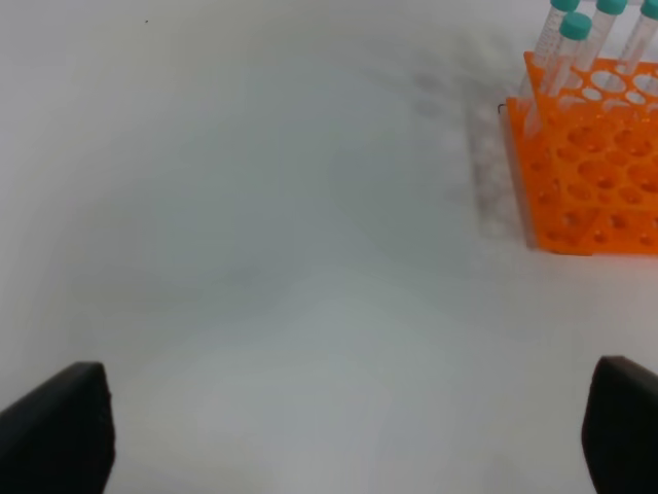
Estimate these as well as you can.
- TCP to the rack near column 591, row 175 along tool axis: 0.34 meters.
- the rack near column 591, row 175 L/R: Right.
